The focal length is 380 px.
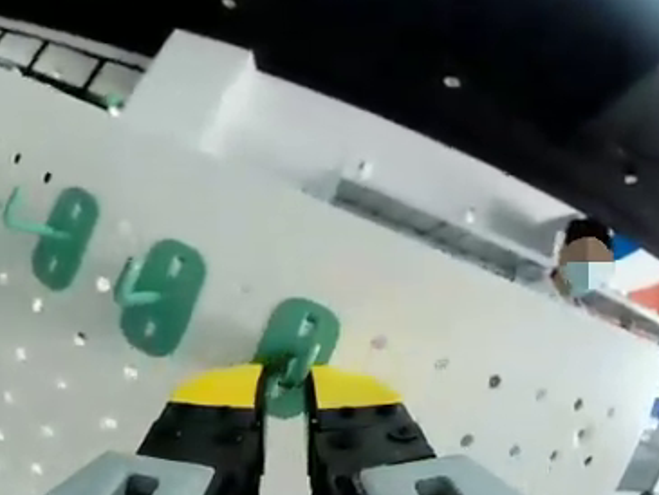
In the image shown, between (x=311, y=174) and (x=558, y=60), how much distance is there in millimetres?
1840

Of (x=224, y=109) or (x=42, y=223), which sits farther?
(x=224, y=109)

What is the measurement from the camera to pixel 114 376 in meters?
0.126

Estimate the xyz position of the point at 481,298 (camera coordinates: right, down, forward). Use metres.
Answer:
(0.058, 0.021, 0.138)

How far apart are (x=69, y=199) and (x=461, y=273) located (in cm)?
16.0

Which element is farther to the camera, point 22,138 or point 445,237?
point 445,237

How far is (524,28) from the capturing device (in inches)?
62.52

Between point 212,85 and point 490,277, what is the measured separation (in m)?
2.789

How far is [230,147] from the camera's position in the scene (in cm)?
270.9

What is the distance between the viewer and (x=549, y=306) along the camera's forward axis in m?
0.140

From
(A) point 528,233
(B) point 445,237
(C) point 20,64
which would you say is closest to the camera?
(B) point 445,237

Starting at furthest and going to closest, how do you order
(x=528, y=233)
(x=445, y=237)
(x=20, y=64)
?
(x=20, y=64), (x=528, y=233), (x=445, y=237)

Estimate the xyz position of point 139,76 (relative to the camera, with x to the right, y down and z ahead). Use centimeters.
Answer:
(-186.6, -165.4, 317.0)

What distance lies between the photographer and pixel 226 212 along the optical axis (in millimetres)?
137

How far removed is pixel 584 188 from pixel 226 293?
3287 millimetres

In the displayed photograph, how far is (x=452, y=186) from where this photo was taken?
2.731 metres

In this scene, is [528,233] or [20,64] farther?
[20,64]

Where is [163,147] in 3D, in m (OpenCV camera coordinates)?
(-0.066, -0.039, 0.138)

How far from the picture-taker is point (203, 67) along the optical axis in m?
2.513

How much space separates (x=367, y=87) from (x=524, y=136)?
120.2cm

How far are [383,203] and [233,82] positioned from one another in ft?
4.587

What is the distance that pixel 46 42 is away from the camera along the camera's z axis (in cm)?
313.0

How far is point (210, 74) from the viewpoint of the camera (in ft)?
8.238
